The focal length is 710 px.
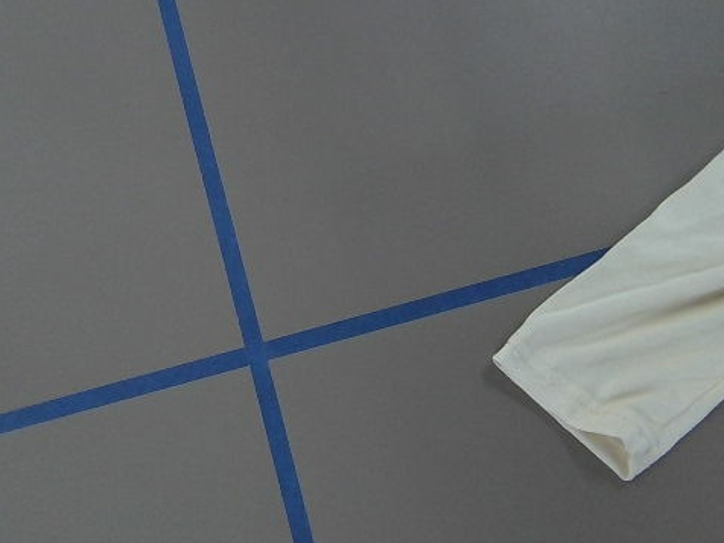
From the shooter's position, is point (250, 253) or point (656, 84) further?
point (656, 84)

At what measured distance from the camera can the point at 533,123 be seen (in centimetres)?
39.9

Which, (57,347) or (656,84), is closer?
(57,347)

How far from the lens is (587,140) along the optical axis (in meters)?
0.400

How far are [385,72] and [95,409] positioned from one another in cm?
24.3

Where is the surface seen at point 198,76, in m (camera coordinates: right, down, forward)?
(-0.093, -0.110, 0.392)

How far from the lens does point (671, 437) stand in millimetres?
378

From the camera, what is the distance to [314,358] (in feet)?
1.234

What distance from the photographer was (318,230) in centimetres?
38.5

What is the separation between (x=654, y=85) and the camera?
406mm

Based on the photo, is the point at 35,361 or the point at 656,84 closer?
the point at 35,361

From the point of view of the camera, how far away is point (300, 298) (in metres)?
0.380

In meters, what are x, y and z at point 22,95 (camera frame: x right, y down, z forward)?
(-0.192, -0.100, 0.385)

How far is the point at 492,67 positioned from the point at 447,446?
0.689 feet

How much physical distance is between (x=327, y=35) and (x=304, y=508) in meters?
0.259

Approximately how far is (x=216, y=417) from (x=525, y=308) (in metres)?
0.173

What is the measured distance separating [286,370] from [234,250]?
70 mm

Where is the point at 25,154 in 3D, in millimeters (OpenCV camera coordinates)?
(-188, -65, 381)

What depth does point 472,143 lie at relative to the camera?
396 millimetres

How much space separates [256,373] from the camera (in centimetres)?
37.3

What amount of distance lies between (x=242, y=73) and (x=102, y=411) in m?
0.200
